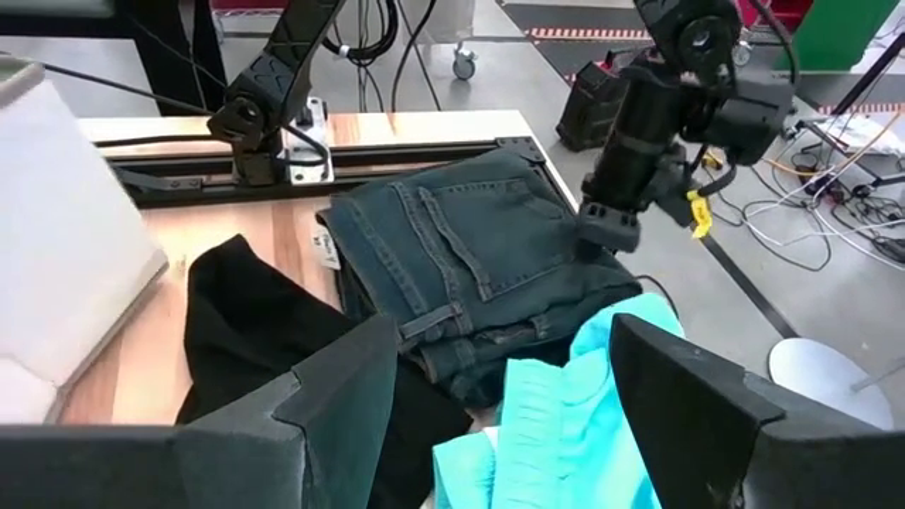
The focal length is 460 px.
How far away is the turquoise garment seen at (550, 410) from the hand's fingertips? 0.275 metres
